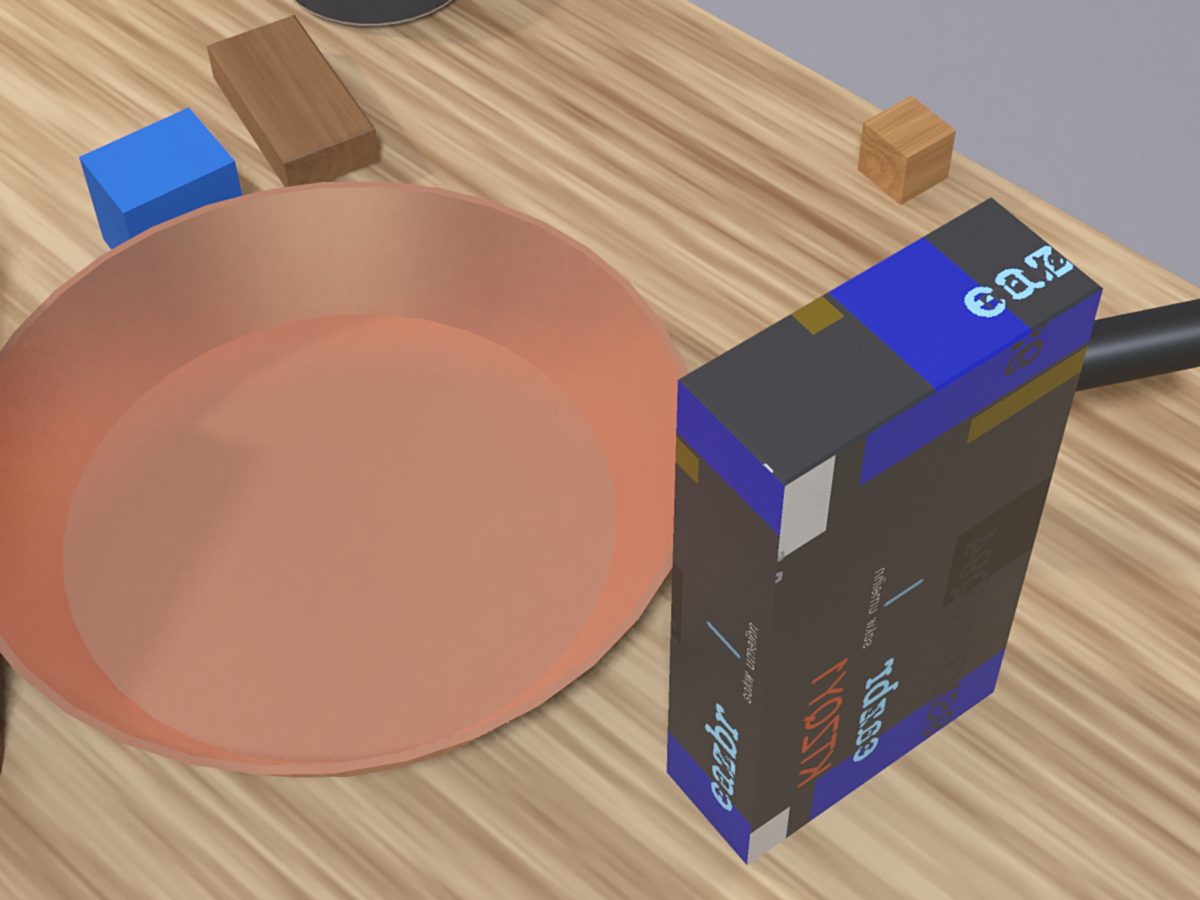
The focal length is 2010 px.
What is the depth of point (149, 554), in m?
0.669
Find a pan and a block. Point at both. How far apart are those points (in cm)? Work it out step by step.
Pan: pixel (349, 475), depth ≈ 68.9 cm
Block: pixel (293, 103), depth ≈ 78.3 cm
Difference in the image plane ≈ 14.7 cm
Depth difference = 78.3 - 68.9 = 9.4 cm
Distance = √(difference in the image plane² + depth difference²) = √(14.7² + 9.4²) = 17.4 cm
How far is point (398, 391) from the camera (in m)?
0.712
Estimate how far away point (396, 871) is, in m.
0.601
